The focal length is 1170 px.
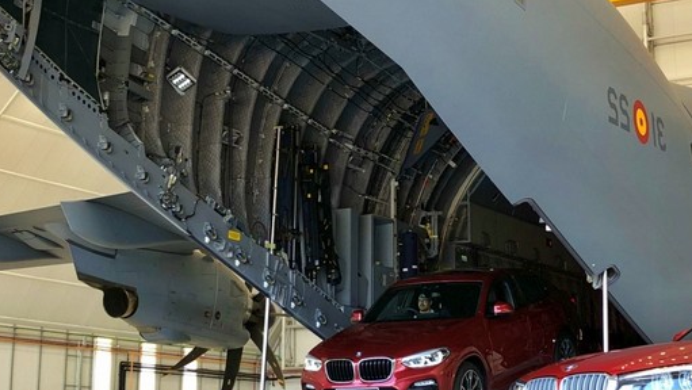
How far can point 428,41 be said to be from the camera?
688 centimetres

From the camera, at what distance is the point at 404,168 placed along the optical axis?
1222cm

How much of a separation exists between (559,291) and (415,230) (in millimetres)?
1698

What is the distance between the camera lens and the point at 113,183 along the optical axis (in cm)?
2994

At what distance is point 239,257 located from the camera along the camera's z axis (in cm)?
1021

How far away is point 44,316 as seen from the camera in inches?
1339

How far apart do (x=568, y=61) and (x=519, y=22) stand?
0.56 metres

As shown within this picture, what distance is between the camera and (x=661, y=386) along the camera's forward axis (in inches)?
205

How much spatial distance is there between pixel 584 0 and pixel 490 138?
1.68 metres

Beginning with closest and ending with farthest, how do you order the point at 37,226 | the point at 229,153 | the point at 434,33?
the point at 434,33, the point at 229,153, the point at 37,226

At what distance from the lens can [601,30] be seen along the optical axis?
834 cm

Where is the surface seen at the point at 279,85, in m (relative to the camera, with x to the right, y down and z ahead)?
(-0.62, -1.02, 11.01)

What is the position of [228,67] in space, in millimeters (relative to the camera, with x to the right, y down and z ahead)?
(-1043, -1141, 10485)

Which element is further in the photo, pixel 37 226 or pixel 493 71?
pixel 37 226

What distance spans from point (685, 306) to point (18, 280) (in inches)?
1046

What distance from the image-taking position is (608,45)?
8.36 meters

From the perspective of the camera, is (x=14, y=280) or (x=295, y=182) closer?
(x=295, y=182)

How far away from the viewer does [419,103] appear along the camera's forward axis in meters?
11.8

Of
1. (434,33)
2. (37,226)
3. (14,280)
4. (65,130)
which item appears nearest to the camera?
(434,33)

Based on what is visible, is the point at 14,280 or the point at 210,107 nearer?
the point at 210,107

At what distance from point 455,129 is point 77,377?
2997 cm

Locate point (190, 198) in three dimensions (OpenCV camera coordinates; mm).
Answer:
(-1294, 29, 9842)

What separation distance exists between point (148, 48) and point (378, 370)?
330cm
